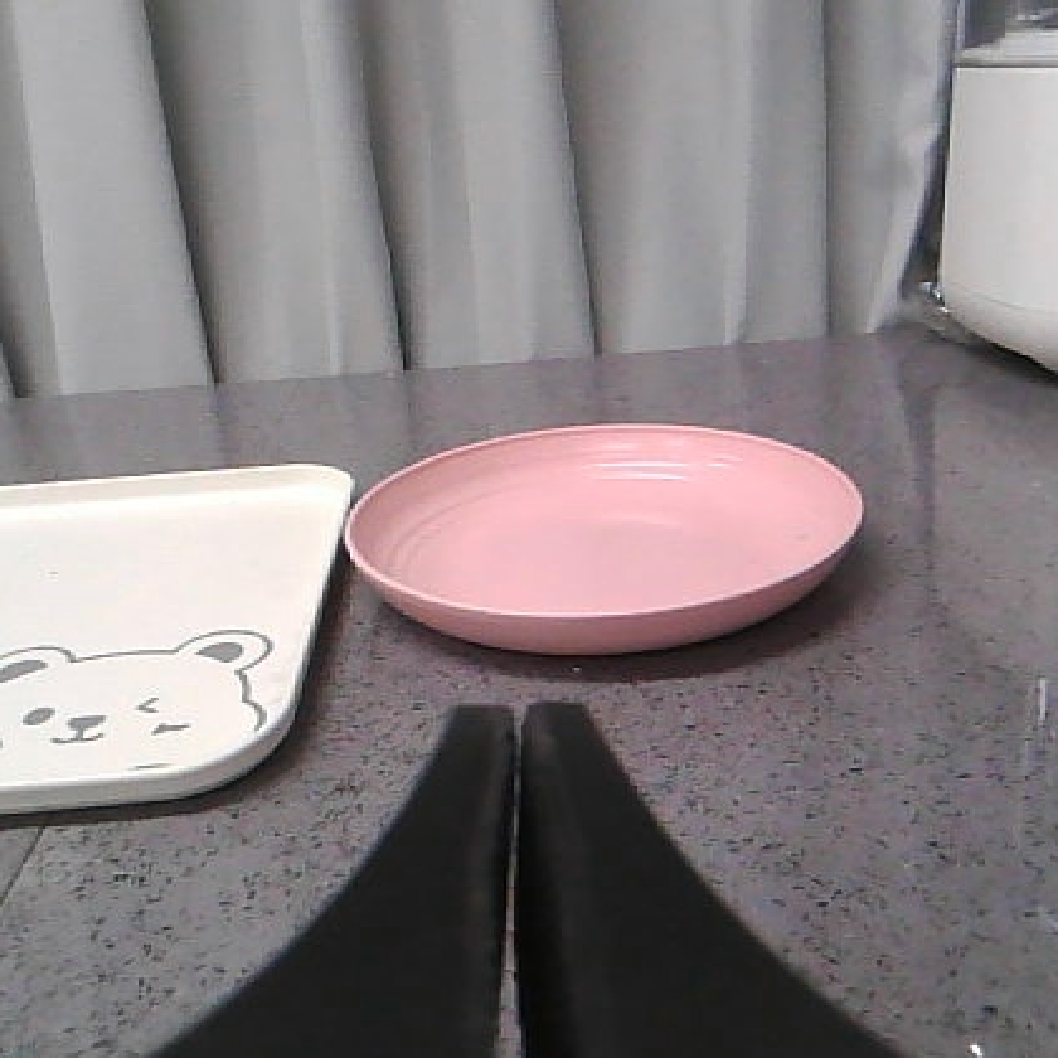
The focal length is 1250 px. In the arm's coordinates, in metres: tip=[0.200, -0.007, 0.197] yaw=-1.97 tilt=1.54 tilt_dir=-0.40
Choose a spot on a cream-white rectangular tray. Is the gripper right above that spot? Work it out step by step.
Cream-white rectangular tray: pixel (64, 643)
Where the gripper would land: below the picture
Gap right in the picture: about -0.174 m
Gap up in the picture: about 0.303 m
Picture right, in the arm's axes = (cos(yaw), sin(yaw)) = (cos(-1.97), sin(-1.97)) = (-0.389, -0.921)
Picture up, in the arm's axes = (-sin(yaw), cos(yaw)) = (0.921, -0.389)
Move = gap right * picture right + gap up * picture up = -0.174 * (-0.389, -0.921) + 0.303 * (0.921, -0.389) = (0.347, 0.042) m
Goal = tip + move = (0.200, -0.007) + (0.347, 0.042) = (0.547, 0.035) m
Length of the move = sqrt(0.347^2 + 0.042^2) = 0.350 m
Lined up (within 0.02 m)? 0.350 >= 0.02, so no
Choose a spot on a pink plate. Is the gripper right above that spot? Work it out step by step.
Pink plate: pixel (613, 537)
Where the gripper would land: below the picture
Gap right in the picture: about 0.031 m
Gap up in the picture: about 0.363 m
Picture right, in the arm's axes = (cos(yaw), sin(yaw)) = (cos(-1.97), sin(-1.97)) = (-0.389, -0.921)
Picture up, in the arm's axes = (-sin(yaw), cos(yaw)) = (0.921, -0.389)
Move = gap right * picture right + gap up * picture up = 0.031 * (-0.389, -0.921) + 0.363 * (0.921, -0.389) = (0.322, -0.170) m
Goal = tip + move = (0.200, -0.007) + (0.322, -0.170) = (0.522, -0.177) m
Length of the move = sqrt(0.322^2 + (-0.170)^2) = 0.364 m
Lined up (within 0.02 m)? 0.364 >= 0.02, so no
